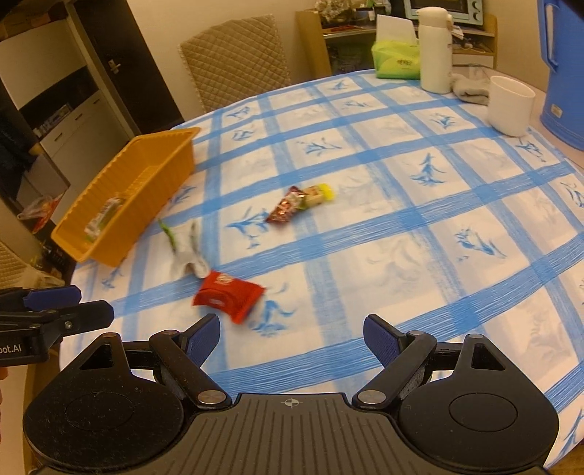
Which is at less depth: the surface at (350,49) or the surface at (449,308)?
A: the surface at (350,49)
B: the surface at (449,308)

B

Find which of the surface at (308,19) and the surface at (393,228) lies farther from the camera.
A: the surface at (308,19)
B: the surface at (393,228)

A

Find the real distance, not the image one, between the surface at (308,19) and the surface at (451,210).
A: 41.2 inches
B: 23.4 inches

A

